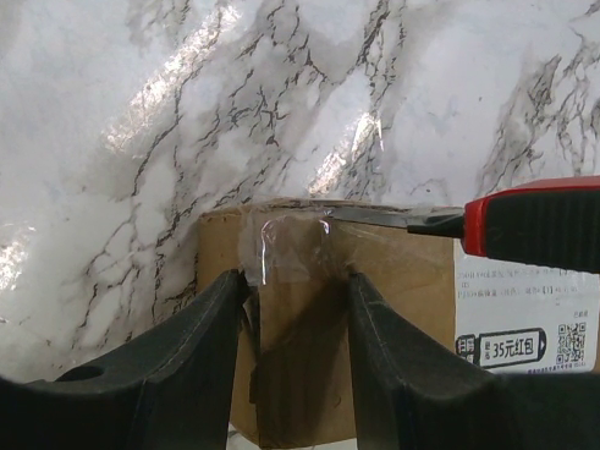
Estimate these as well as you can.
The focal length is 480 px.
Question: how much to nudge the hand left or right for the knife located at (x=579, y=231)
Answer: Right: 5.6 cm.

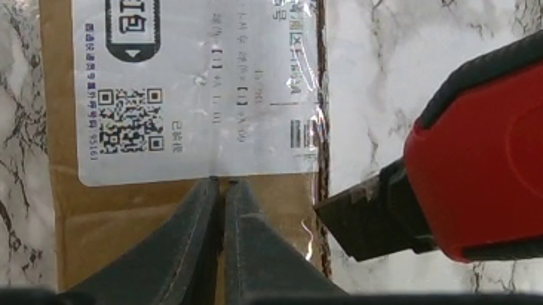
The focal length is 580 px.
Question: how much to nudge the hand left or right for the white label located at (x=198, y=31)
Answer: Left: 0.6 cm.

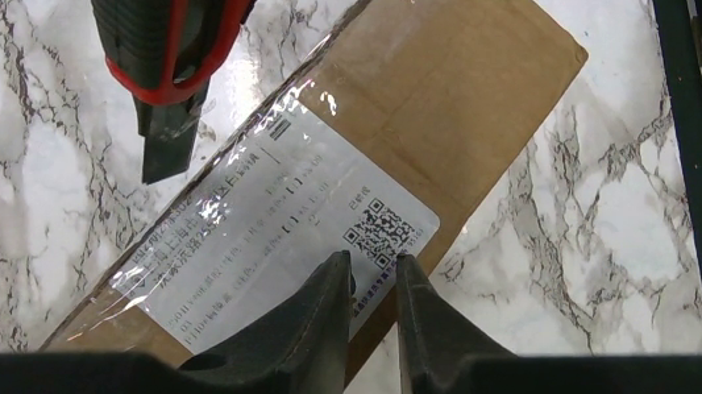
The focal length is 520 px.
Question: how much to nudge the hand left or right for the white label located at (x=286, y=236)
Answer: Left: 2.5 cm.

